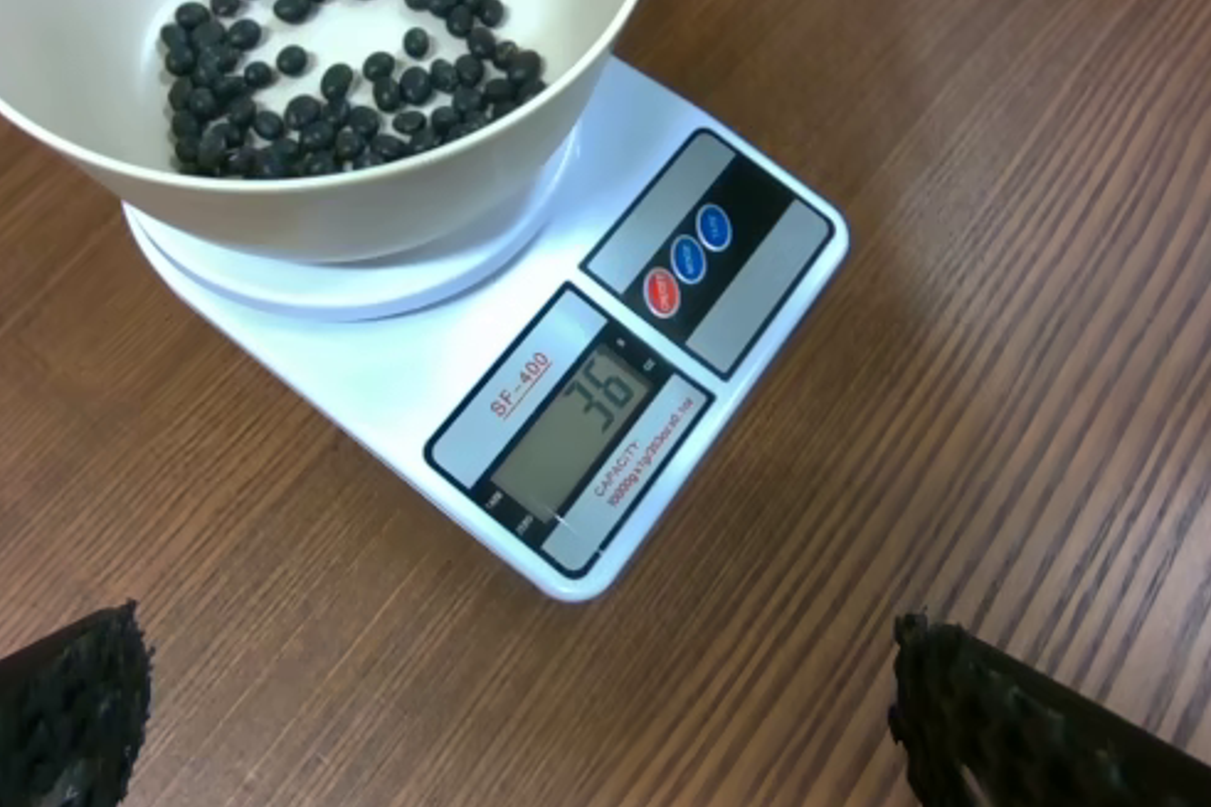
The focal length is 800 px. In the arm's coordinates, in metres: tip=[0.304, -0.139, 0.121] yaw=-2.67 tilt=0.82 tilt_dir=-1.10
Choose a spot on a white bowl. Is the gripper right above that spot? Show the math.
White bowl: pixel (50, 1)
Spot straight below the gripper: (533, 672)
Gap right in the picture ≈ -0.127 m
Gap up in the picture ≈ 0.161 m
Picture right, in the arm's axes = (cos(yaw), sin(yaw)) = (cos(-2.67), sin(-2.67)) = (-0.891, -0.454)
Picture up, in the arm's axes = (-sin(yaw), cos(yaw)) = (0.454, -0.891)
Move = gap right × picture right + gap up × picture up = -0.127 × (-0.891, -0.454) + 0.161 × (0.454, -0.891) = (0.186, -0.086) m
Target = tip + move = (0.304, -0.139) + (0.186, -0.086) = (0.490, -0.225) m
Distance to move = √(0.186² + (-0.086)²) = 0.205 m
Lined up (within 0.02 m)? 0.205 ≥ 0.02, so no
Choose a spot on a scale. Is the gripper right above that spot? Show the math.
Scale: pixel (538, 356)
Spot straight below the gripper: (533, 672)
Gap right in the picture ≈ 0.001 m
Gap up in the picture ≈ 0.085 m
Picture right, in the arm's axes = (cos(yaw), sin(yaw)) = (cos(-2.67), sin(-2.67)) = (-0.891, -0.454)
Picture up, in the arm's axes = (-sin(yaw), cos(yaw)) = (0.454, -0.891)
Move = gap right × picture right + gap up × picture up = 0.001 × (-0.891, -0.454) + 0.085 × (0.454, -0.891) = (0.038, -0.076) m
Target = tip + move = (0.304, -0.139) + (0.038, -0.076) = (0.342, -0.215) m
Distance to move = √(0.038² + (-0.076)²) = 0.085 m
Lined up (within 0.02 m)? 0.085 ≥ 0.02, so no
